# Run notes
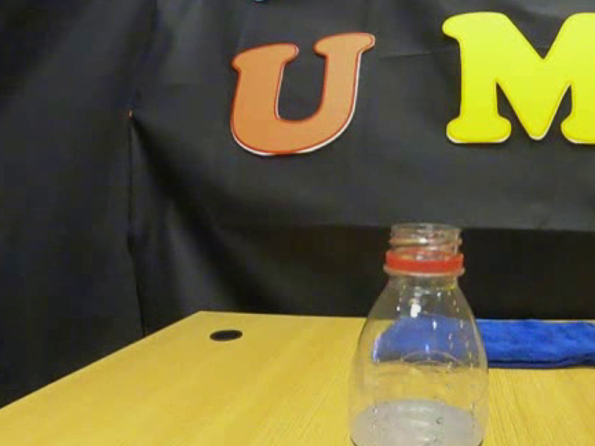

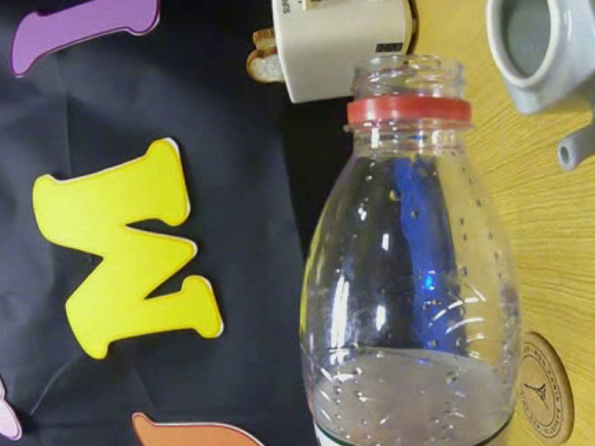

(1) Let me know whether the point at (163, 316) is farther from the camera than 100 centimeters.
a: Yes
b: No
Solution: b
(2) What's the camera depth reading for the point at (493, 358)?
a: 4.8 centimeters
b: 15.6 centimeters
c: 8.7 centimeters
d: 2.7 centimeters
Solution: c
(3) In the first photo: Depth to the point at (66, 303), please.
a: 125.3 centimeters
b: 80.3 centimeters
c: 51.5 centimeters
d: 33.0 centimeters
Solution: b
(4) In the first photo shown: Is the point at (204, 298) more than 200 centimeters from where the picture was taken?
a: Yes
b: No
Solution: b
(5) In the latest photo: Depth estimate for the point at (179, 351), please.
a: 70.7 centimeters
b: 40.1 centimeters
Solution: a
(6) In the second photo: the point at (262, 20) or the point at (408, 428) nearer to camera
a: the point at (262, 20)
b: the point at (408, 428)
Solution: b
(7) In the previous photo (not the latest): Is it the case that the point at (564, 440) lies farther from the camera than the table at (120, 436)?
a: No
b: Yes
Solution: a
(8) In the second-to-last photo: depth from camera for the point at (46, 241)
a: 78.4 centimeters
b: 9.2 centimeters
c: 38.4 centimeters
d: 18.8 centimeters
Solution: a
